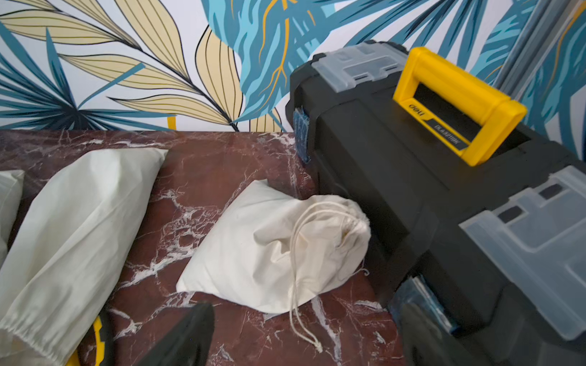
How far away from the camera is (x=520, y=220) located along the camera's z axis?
0.589ft

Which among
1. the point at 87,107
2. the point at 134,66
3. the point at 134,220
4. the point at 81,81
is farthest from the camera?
the point at 87,107

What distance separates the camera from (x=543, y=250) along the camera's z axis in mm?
164

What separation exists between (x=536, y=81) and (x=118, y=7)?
70.6cm

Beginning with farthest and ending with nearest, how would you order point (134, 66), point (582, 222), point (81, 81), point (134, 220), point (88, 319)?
point (81, 81), point (134, 66), point (134, 220), point (88, 319), point (582, 222)

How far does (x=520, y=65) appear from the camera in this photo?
389 mm

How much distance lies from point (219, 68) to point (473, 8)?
44.3cm

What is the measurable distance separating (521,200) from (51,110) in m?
0.845

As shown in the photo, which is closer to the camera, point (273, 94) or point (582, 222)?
point (582, 222)

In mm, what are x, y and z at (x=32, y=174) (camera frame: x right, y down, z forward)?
(-535, -17, 525)

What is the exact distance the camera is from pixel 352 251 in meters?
0.211

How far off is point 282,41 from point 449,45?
0.963 feet

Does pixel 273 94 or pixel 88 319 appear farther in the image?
pixel 273 94

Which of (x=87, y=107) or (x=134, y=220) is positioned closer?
(x=134, y=220)

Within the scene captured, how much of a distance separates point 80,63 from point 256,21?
36.2cm

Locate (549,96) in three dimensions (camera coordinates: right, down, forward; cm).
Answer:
(40.6, -12.7, 35.8)

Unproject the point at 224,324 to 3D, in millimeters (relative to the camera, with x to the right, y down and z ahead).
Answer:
(-89, 173, 327)

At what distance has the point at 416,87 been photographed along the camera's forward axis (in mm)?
277

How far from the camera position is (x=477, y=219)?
7.22 inches

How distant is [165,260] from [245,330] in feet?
0.543

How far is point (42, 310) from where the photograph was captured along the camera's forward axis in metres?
0.282

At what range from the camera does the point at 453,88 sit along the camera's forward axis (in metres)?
0.220

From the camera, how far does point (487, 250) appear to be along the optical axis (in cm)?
17.0
